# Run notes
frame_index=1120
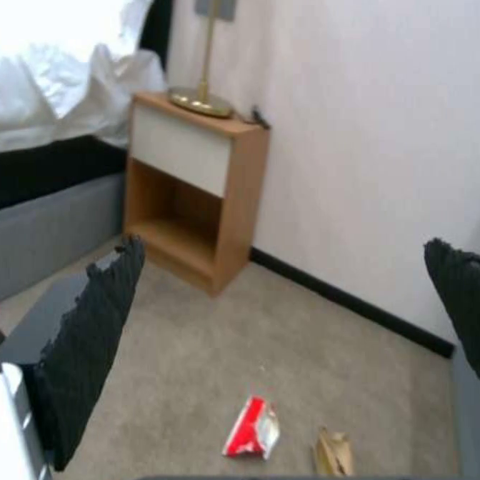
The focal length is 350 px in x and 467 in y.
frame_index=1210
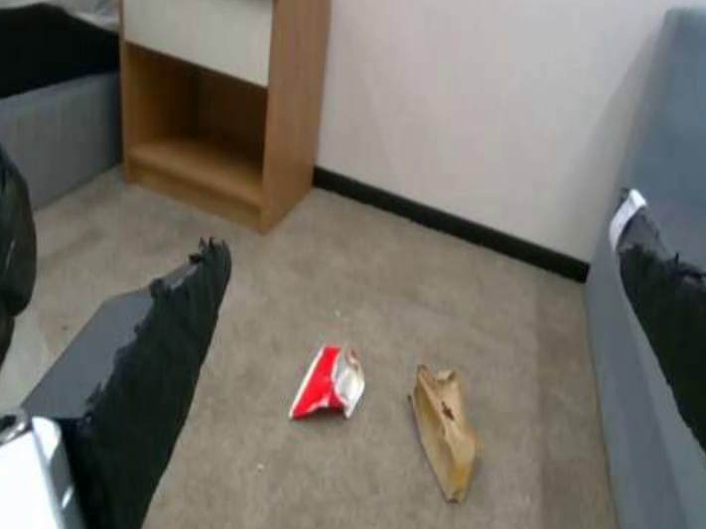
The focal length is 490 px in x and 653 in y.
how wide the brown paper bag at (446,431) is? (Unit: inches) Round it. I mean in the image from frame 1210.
about 3 inches

